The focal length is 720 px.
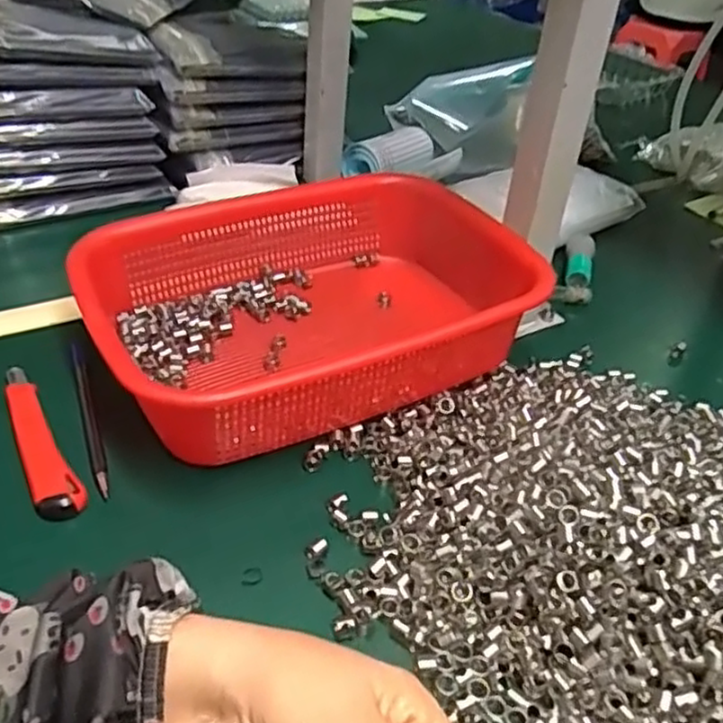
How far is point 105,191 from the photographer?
0.685 meters

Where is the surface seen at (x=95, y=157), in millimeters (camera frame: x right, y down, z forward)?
(-246, -189, 669)

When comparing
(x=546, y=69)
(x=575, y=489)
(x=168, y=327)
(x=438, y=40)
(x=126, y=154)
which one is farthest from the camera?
(x=438, y=40)

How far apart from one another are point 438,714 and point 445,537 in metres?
0.127

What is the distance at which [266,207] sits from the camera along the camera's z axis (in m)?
0.549

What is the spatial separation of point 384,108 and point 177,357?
66.2cm

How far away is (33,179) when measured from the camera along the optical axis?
64.8 centimetres

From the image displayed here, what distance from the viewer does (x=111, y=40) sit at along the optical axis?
25.74 inches

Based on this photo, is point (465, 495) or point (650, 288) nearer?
point (465, 495)

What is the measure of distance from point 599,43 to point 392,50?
1.074 m

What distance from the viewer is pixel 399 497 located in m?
0.409

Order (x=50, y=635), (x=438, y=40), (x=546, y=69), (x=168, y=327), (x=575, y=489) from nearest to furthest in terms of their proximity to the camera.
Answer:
(x=50, y=635)
(x=575, y=489)
(x=546, y=69)
(x=168, y=327)
(x=438, y=40)

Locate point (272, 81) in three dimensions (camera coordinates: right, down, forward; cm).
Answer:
(-8.7, -27.5, 70.8)

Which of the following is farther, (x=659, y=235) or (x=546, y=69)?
(x=659, y=235)

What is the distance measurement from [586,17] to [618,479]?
0.884 ft

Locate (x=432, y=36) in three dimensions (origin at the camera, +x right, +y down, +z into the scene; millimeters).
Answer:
(142, -644, 1430)

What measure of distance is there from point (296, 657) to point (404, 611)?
10.2cm

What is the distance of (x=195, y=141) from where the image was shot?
69.7 centimetres

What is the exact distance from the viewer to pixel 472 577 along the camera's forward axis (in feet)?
1.166

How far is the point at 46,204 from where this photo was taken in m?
0.661

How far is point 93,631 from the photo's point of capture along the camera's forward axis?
24.4 centimetres

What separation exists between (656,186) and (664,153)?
0.061 metres

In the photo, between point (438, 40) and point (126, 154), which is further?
point (438, 40)
